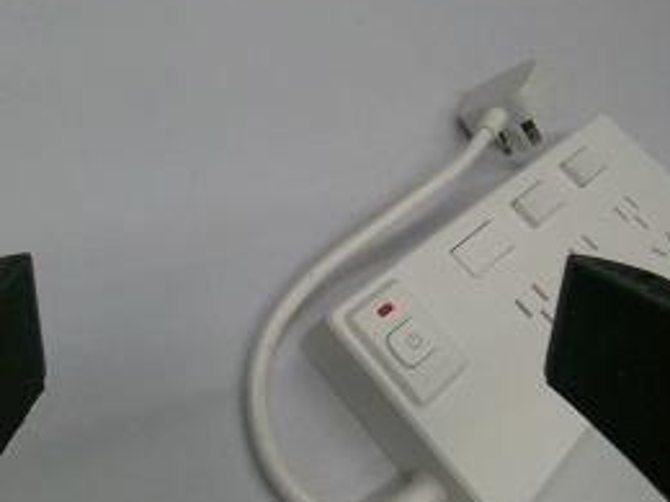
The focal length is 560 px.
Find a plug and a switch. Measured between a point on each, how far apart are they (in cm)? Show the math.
Plug: pixel (508, 91), depth ≈ 26.1 cm
Switch: pixel (586, 163), depth ≈ 25.7 cm
Offset in the image plane ≈ 4.9 cm
Depth offset = 26.1 - 25.7 = 0.4 cm
Total distance = sqrt(offset in the image plane^2 + depth offset^2) = sqrt(4.9^2 + 0.4^2) = 4.9 cm
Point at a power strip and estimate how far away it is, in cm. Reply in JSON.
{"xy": [426, 351], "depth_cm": 18.4}
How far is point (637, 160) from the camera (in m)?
0.272
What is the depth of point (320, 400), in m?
0.196
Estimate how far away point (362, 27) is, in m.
0.302
